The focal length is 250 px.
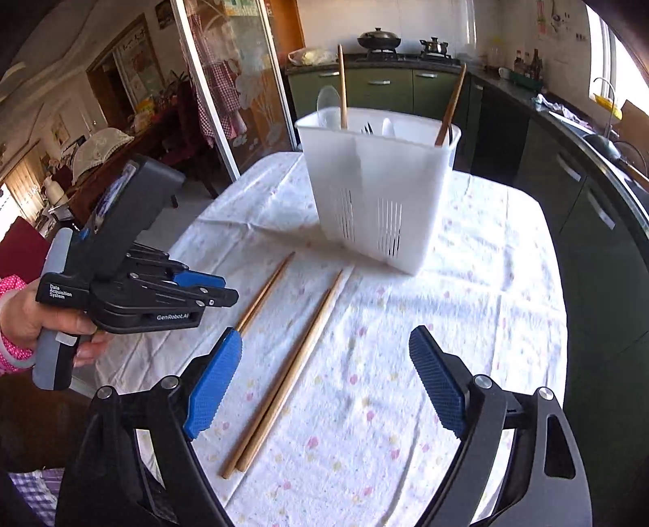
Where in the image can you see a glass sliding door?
(239, 81)

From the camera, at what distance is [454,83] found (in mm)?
1139

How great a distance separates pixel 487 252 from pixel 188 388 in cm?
33.6

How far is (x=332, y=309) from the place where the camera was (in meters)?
0.261

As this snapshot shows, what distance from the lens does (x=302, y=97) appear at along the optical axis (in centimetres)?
152.2

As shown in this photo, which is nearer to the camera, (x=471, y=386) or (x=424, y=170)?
(x=471, y=386)

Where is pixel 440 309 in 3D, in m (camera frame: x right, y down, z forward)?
(0.124, 0.043, 0.239)

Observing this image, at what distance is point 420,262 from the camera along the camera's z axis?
0.816 feet

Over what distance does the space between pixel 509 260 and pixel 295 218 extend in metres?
0.307

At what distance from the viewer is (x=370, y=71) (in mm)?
1258

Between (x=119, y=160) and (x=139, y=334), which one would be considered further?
(x=119, y=160)

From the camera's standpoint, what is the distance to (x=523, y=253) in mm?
260

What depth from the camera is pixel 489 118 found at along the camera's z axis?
924mm

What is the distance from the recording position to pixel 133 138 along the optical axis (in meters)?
1.306

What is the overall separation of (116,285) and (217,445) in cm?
17.8

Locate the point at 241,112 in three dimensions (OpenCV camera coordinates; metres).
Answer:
(-0.443, -0.850, 1.129)

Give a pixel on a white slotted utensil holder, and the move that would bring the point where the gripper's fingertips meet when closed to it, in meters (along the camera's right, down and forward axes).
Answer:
[381,187], offset (0.050, -0.106, 0.074)

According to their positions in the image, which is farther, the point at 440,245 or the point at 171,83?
the point at 171,83

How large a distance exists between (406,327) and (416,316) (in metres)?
0.017
